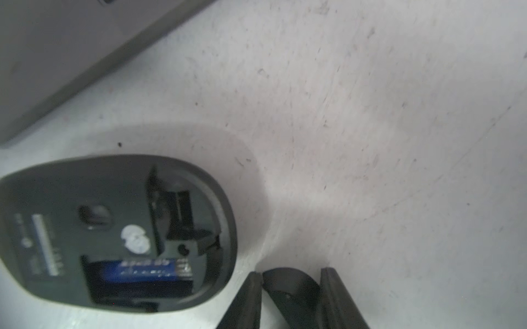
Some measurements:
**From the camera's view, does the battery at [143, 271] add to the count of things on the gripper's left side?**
Yes.

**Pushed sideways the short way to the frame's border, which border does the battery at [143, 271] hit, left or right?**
Left.

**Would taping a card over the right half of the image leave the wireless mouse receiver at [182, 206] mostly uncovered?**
Yes.

